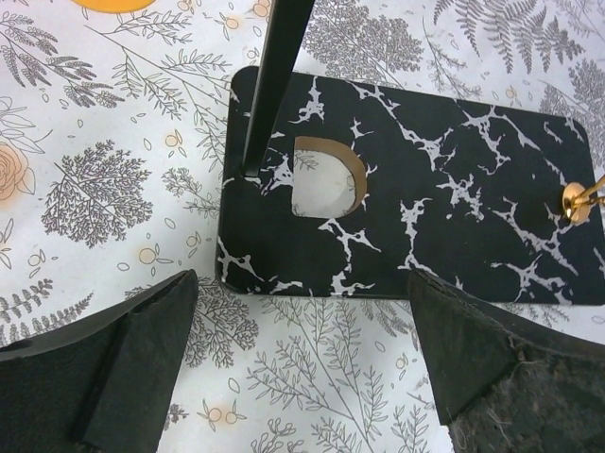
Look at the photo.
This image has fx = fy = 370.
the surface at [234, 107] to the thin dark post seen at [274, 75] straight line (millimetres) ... 105
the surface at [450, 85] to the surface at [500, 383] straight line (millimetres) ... 257
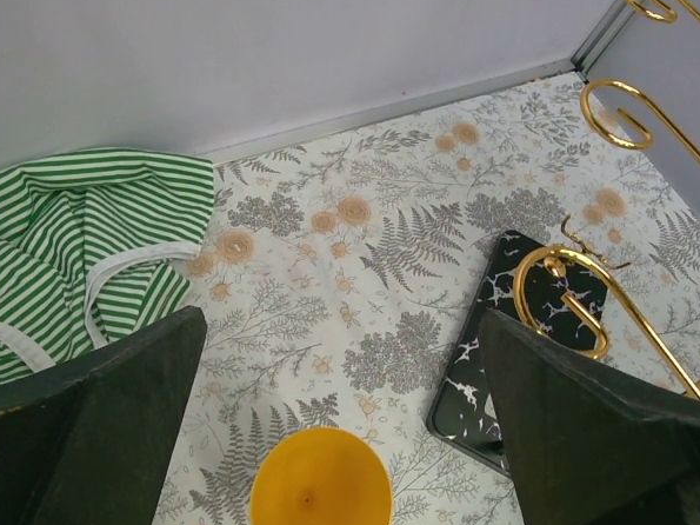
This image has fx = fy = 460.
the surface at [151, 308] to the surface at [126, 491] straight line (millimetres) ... 366
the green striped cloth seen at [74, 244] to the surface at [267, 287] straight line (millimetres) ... 194
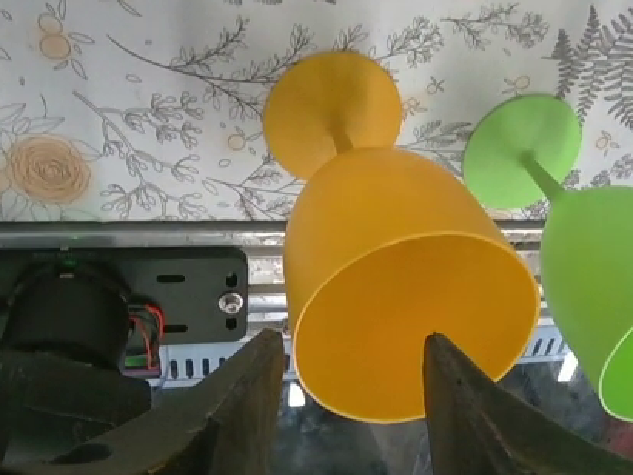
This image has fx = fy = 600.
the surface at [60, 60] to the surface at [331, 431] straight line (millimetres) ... 338
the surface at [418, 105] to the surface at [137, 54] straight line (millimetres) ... 145
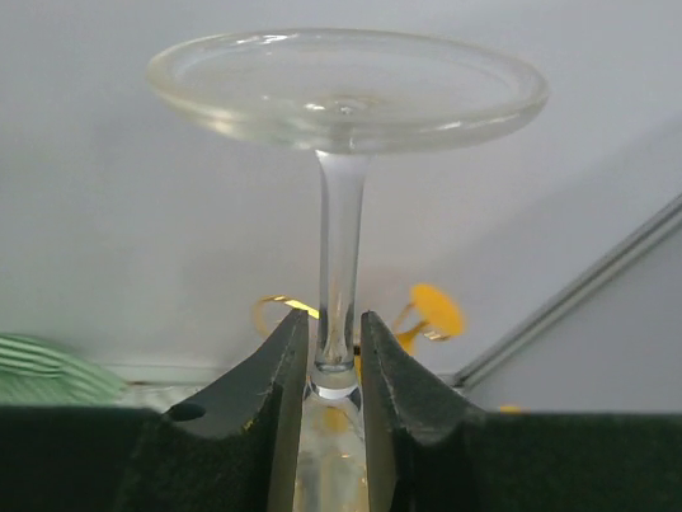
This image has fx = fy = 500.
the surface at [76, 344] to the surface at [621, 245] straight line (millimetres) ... 787
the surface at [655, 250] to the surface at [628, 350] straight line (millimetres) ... 159
